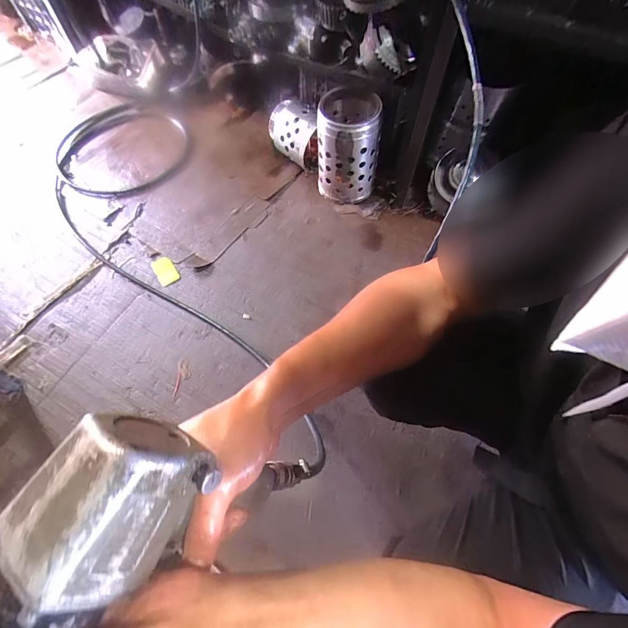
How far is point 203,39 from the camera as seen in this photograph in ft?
3.462

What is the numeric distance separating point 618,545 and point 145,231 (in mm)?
1100

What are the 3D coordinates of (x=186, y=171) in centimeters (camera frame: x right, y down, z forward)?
(-38.2, -42.6, 106.1)

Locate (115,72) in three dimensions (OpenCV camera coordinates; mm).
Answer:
(-703, -856, 1255)

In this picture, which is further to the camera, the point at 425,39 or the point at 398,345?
the point at 425,39

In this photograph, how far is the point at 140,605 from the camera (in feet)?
0.635

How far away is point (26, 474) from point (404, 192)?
1130 millimetres

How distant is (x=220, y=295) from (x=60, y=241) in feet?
1.709

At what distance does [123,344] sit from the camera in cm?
85.8

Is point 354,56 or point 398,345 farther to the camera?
point 354,56

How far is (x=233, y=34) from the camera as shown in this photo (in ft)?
2.904

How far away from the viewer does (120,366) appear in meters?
0.831

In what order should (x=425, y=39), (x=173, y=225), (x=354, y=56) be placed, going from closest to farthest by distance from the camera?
1. (x=425, y=39)
2. (x=354, y=56)
3. (x=173, y=225)

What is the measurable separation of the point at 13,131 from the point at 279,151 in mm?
1311

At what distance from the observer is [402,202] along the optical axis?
1.022 m

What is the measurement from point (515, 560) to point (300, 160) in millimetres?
1006

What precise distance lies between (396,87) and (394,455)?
81.7 cm

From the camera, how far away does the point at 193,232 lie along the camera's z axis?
1.004m

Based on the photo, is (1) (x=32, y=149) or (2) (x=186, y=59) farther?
(1) (x=32, y=149)

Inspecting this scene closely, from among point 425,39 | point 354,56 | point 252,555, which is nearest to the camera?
point 252,555

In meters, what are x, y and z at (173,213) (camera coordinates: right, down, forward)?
(-0.406, -0.292, 1.027)

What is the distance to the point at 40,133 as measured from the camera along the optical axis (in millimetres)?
1438

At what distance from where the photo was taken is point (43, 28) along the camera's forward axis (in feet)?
5.227
